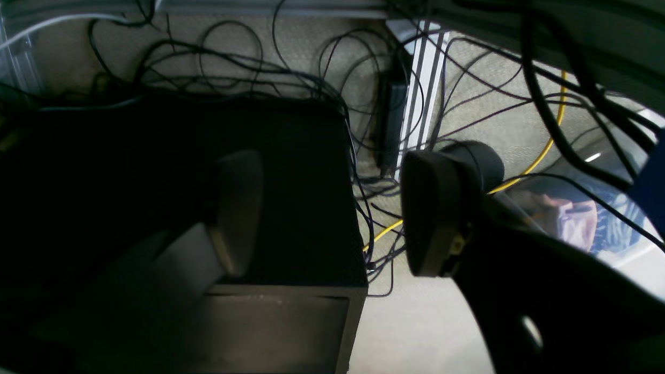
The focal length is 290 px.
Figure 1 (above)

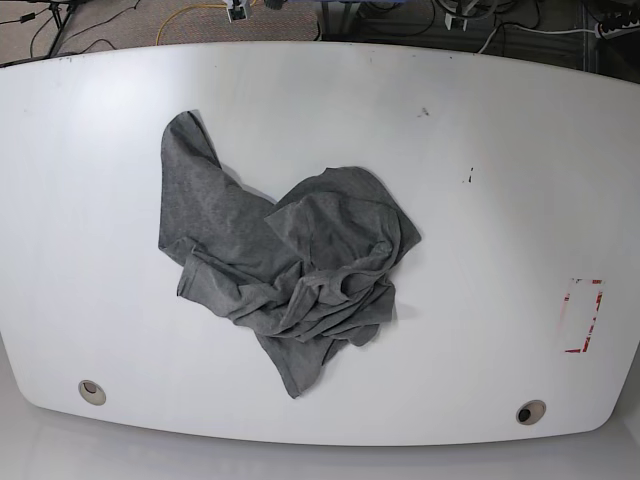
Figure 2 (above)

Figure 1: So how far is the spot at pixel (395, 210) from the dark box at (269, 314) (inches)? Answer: About 21.7 inches.
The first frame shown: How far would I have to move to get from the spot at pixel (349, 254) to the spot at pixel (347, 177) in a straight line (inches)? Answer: About 5.2 inches.
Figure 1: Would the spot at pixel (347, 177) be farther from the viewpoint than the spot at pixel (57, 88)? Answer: No.
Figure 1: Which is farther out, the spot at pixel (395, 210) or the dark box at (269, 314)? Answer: The spot at pixel (395, 210).
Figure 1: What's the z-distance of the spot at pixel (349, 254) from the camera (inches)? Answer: About 10.8 inches.
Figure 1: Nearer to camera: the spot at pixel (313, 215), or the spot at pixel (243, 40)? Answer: The spot at pixel (313, 215).
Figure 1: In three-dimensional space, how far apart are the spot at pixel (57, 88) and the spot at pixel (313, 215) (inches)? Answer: About 28.0 inches.
